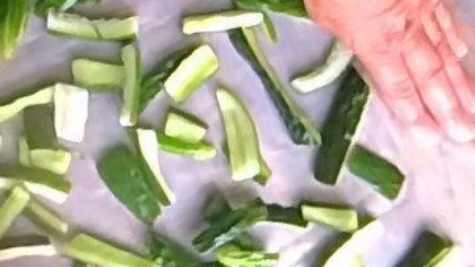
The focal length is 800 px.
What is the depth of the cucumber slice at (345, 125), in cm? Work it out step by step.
Edges: (361, 75), (319, 182)
Physical span: about 6.6 cm
Span in pixels = sqrt((361 - 319)^2 + (182 - 75)^2) = 115 px
Distance = focal length * physical span / span in pixels = 800 * 6.6 / 115 = 45.9 cm
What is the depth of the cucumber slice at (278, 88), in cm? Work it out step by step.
Edges: (240, 29), (313, 146)
Physical span: about 8.1 cm
Span in pixels = sqrt((313 - 240)^2 + (146 - 29)^2) = 138 px
Distance = focal length * physical span / span in pixels = 800 * 8.1 / 138 = 47.0 cm
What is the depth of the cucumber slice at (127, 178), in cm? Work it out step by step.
Edges: (108, 148), (157, 218)
Physical span: about 4.9 cm
Span in pixels = sqrt((157 - 108)^2 + (218 - 148)^2) = 85 px
Distance = focal length * physical span / span in pixels = 800 * 4.9 / 85 = 46.1 cm
